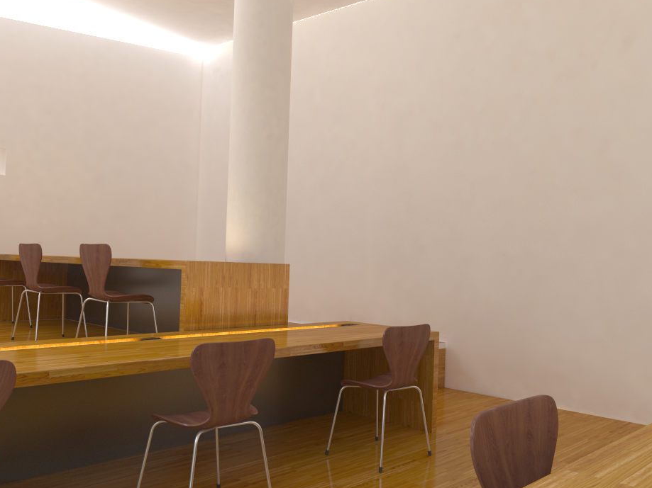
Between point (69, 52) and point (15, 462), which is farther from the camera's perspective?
point (69, 52)

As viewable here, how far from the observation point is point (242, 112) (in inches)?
175

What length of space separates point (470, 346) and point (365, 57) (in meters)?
2.88

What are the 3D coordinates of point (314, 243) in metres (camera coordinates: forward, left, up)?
(6.34, 0.11, 0.01)

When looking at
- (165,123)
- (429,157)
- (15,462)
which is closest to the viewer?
(15,462)

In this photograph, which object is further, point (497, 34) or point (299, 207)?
point (299, 207)

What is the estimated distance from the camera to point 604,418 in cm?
423

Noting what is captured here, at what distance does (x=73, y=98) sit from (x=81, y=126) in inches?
11.5

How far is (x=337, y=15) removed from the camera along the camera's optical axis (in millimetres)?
6268

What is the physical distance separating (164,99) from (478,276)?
14.6 ft

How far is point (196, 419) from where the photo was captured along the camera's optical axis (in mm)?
2437

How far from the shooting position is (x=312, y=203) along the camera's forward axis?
6391 millimetres

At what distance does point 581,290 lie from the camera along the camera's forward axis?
14.6 ft

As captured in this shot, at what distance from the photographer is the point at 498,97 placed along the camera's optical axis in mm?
4980

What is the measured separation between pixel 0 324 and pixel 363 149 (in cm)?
359

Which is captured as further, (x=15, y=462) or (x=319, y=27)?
(x=319, y=27)

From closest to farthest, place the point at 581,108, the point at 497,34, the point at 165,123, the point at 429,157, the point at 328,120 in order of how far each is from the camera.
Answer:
1. the point at 581,108
2. the point at 497,34
3. the point at 429,157
4. the point at 328,120
5. the point at 165,123

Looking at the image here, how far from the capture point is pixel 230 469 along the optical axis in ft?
9.78

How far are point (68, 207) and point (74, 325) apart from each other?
1.62 meters

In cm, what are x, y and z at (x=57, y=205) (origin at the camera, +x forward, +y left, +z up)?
(658, 278, 40)

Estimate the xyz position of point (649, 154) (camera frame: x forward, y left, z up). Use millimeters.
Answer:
(4171, -2156, 600)

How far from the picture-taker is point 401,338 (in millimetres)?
3108

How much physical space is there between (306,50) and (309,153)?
1088mm
